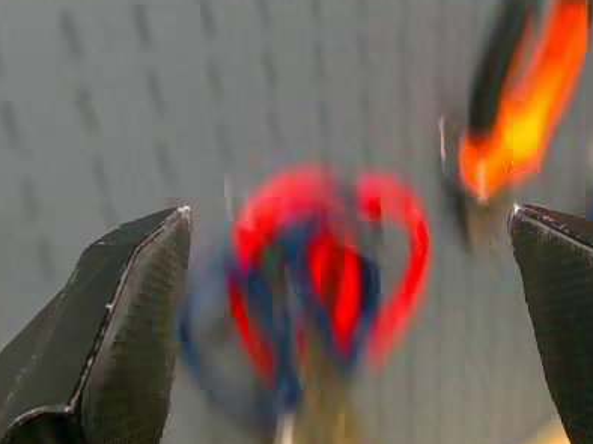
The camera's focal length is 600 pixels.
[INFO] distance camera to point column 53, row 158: 8.3 inches.
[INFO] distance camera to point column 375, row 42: 10.9 inches.
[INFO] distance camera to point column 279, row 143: 10.4 inches.
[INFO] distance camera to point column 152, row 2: 8.4 inches.
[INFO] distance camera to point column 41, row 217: 8.4 inches.
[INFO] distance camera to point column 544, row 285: 3.8 inches.
